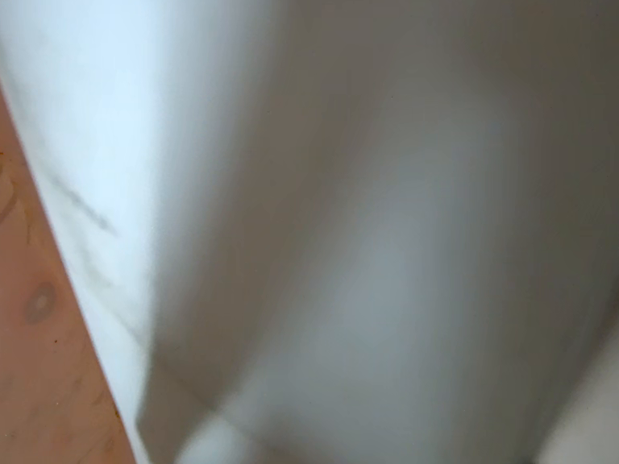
Question: The surface at <129, 115> or the surface at <112, 379>: which one is farther away from the camera?
Answer: surface at <112, 379>

Question: What's the range from the camera to the surface at <544, 459> (centimetres)? Number only.
Answer: 8.3

Question: Of the surface at <125, 403> and the surface at <37, 419>, which lies nearer to the camera?
Answer: surface at <125, 403>

Question: Looking at this photo, what's the depth of the surface at <126, 10> (centimetres)? Number only.
Answer: 6.1

